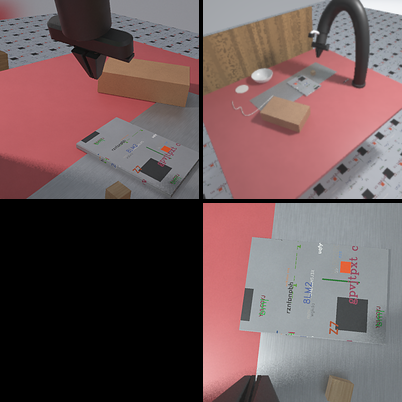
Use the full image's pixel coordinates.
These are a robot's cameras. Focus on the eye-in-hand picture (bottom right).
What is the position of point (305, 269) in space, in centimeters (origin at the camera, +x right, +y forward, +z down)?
(0.4, 32.0, -4.9)

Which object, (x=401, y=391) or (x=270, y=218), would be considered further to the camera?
(x=270, y=218)

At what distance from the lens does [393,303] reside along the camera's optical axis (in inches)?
12.71

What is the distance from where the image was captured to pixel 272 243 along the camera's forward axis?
1.067 ft

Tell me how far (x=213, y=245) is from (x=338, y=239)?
0.641 ft

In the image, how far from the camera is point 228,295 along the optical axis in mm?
323

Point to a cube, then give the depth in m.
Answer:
(339, 389), 0.275 m

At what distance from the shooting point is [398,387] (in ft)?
0.997

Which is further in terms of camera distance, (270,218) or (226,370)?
(270,218)

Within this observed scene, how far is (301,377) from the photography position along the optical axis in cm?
30.4

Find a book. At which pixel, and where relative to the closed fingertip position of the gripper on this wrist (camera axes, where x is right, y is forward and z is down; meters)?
[316,291], offset (0.047, 0.187, -0.065)

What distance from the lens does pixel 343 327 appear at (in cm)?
30.7

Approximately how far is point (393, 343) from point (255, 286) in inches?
8.46

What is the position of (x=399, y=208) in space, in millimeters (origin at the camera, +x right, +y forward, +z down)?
(153, 348, -149)

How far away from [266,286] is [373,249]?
0.554 ft

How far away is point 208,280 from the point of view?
326 millimetres

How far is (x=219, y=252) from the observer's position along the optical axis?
1.094 feet

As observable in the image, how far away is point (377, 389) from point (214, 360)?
233mm

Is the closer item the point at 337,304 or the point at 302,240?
the point at 337,304
